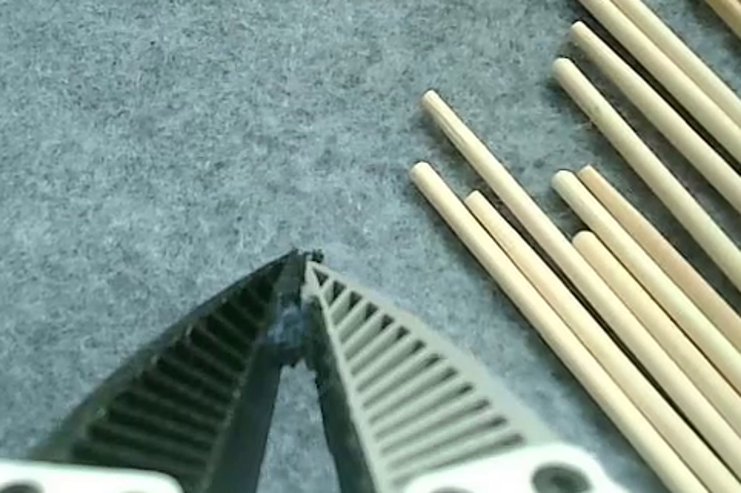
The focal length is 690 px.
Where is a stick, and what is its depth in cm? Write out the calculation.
Pixel: (634, 404)
Endpoints: (570, 371), (608, 337)
Size in pixels = sqrt((608 - 570)**2 + (371 - 337)**2) = 51 px
Real size ~ 1.1 cm
Distance = focal length * real size / size in pixels = 690 * 1.1 / 51 = 14.9 cm
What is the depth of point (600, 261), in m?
0.156
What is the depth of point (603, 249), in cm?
15.7
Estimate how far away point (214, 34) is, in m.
0.192
